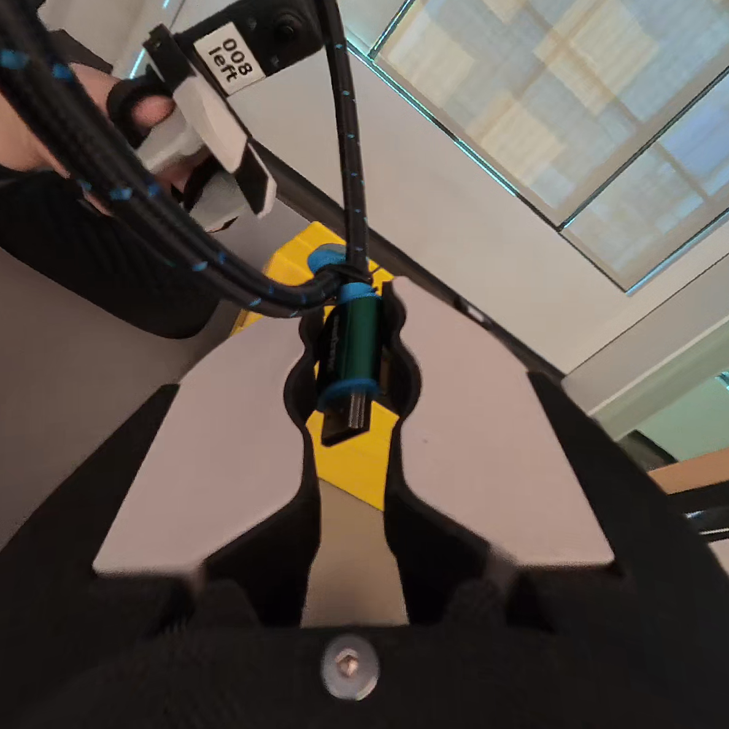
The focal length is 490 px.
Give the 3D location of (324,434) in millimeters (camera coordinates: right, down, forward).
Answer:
(-9, 14, 110)

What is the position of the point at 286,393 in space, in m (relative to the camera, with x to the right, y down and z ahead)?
(-0.015, 0.005, 0.094)

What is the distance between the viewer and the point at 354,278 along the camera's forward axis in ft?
0.42

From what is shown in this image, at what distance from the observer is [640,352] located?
3.30 m

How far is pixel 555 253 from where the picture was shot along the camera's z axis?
313.7cm

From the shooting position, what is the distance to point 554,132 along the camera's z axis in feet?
8.97

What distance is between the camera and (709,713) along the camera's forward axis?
54mm

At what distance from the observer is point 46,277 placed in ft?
1.18

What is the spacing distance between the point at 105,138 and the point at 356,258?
3.28 inches

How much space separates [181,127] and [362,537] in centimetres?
31.8

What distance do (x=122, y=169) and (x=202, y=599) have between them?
5.1 centimetres

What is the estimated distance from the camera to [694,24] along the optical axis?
2407 millimetres

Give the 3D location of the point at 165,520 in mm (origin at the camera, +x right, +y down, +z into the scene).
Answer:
(-28, 21, 71)

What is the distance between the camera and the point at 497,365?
0.10m

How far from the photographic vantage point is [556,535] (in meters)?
0.07
